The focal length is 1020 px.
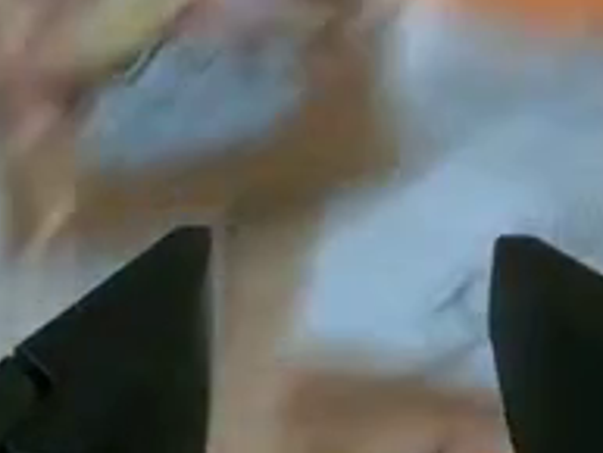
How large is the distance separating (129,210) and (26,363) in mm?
102

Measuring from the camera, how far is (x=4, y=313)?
17.5 centimetres

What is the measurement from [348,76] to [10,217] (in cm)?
6.3

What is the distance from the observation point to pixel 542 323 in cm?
9.4

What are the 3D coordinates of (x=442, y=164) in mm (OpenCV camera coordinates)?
(24, -11, 177)

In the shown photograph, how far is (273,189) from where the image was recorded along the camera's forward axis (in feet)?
0.581

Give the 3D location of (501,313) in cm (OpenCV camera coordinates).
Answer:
(2.0, 0.9, 10.6)

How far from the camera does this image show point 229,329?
0.179 metres

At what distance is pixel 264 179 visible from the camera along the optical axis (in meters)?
0.177

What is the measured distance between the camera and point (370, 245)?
178mm

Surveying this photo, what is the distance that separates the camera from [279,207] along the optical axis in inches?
6.99

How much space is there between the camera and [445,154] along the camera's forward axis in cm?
17.6

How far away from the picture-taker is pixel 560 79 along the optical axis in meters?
0.175

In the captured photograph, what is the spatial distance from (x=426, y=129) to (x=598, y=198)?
0.104ft

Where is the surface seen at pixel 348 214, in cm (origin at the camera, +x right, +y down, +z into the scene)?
(0.8, -0.3, 17.8)

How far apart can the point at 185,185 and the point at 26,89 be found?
0.032 metres
